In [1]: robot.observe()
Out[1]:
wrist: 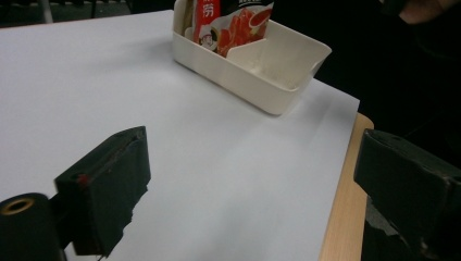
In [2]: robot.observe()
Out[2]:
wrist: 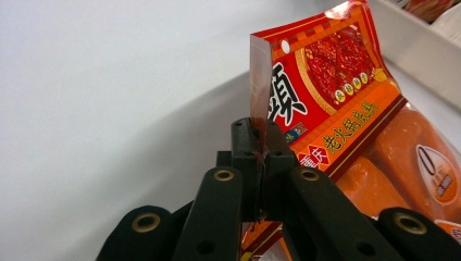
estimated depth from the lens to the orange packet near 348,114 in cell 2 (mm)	141
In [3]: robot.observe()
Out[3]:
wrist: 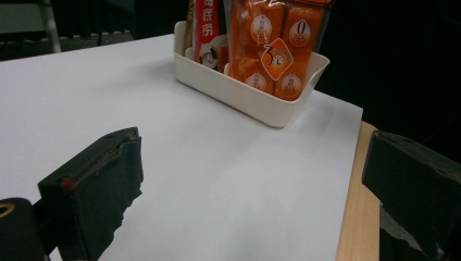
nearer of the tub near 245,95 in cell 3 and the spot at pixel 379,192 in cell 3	spot at pixel 379,192 in cell 3
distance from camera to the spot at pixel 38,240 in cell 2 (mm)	122
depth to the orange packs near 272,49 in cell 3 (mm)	318
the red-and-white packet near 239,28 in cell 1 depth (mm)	366
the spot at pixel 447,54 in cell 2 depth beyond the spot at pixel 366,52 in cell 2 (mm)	44
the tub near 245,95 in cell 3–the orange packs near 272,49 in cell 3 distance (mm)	73
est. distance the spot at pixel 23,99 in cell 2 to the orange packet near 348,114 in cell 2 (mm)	217
